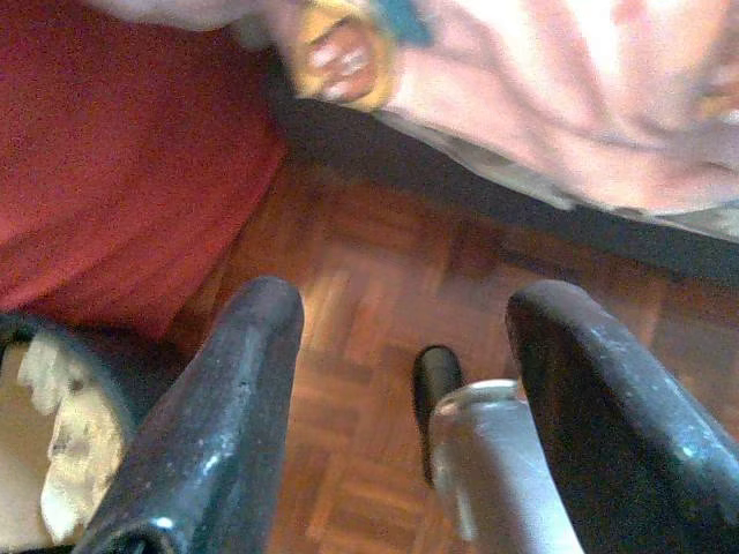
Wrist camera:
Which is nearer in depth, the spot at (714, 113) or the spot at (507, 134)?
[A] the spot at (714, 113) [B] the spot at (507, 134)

A

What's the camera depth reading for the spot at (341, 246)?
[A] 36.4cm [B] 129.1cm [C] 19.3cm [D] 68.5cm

D

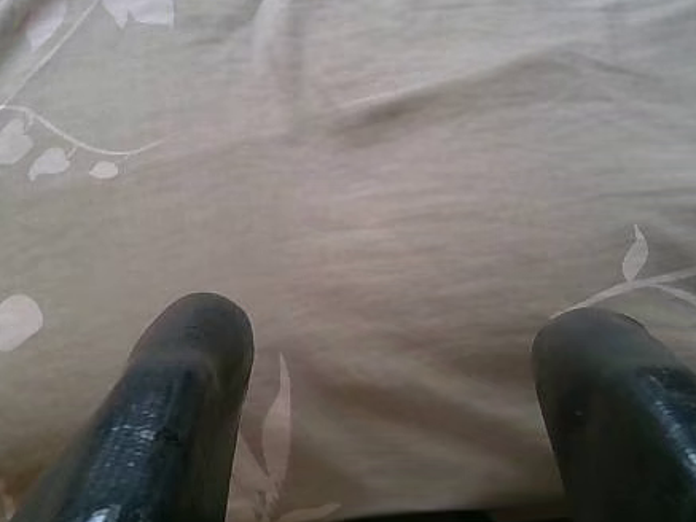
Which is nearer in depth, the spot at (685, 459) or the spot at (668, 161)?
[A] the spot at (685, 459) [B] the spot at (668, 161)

A

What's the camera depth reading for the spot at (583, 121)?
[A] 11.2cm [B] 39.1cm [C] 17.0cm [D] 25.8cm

D

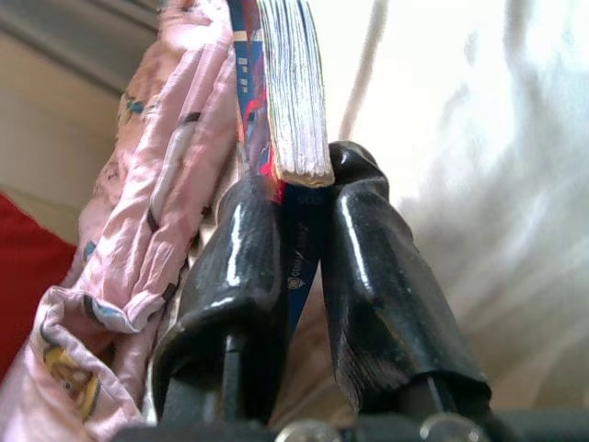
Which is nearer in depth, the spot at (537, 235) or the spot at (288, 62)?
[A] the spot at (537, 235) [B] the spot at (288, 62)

B

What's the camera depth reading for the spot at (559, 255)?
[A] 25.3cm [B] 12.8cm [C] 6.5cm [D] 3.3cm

B

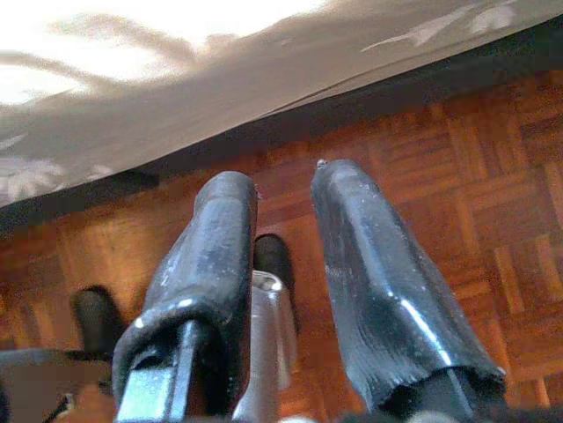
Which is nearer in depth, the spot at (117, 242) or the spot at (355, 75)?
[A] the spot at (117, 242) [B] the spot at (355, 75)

B

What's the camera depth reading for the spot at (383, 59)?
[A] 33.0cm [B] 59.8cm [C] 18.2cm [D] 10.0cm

A

